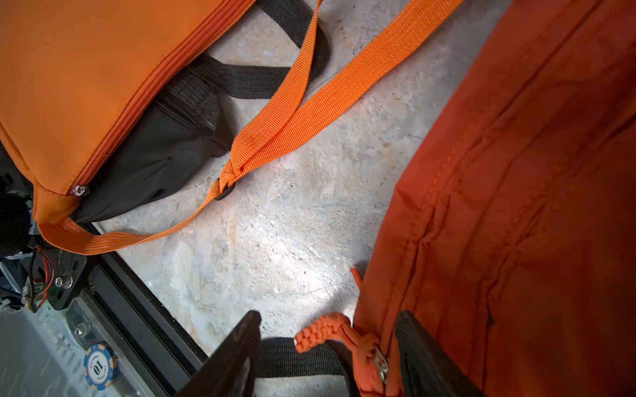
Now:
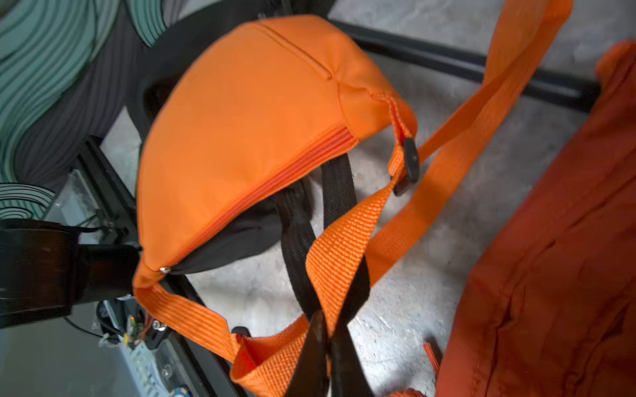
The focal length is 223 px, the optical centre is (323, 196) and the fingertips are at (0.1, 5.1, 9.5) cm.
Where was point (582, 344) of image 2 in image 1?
[499, 249]
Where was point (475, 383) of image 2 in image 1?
[391, 295]
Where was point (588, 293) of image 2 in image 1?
[511, 194]
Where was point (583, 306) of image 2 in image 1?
[504, 208]
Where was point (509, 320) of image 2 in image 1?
[431, 229]
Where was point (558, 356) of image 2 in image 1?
[475, 264]
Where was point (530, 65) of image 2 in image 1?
out of view
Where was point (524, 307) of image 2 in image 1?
[446, 217]
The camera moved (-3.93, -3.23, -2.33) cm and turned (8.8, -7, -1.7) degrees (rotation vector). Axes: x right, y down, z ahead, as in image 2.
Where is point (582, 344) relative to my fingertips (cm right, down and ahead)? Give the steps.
Same point in image 1: (499, 249)
Lens distortion: small, but non-square pixels can throw off triangulation
Depth by eye ≈ 13.0 cm
Right of the camera ≈ 15.1 cm
Down from the camera ≈ 8.1 cm
From the fingertips = (right, down, depth) - fingertips = (15.1, 8.1, 13.0) - (0.1, 5.1, 9.5) = (15.0, 3.0, 3.5) cm
Would closing now pinch that exact spot? no
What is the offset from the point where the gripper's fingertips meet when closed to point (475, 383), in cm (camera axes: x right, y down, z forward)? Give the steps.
Same point in image 1: (391, 295)
Lens distortion: small
Without the rotation = (391, 295) rotated by (-8.8, 7, 1.7) degrees = (426, 348)
Shift in x = 426 - 475 = -49 px
Pixels from centre = 426 - 323 = 103 px
Depth = (focal length * move right - pixels from centre * move ahead) / shift = (223 * (-3.93) - 103 * (-2.33)) / (-49) = (-876.39 - (-239.99)) / (-49) = -636.4 / (-49) = 13.0 cm
Right of the camera ≈ 8.9 cm
Down from the camera ≈ 10.2 cm
From the fingertips = (right, down, depth) - fingertips = (8.9, 10.2, 13.0) - (0.1, 5.1, 9.5) = (8.8, 5.1, 3.5) cm
Would closing now pinch that exact spot? no
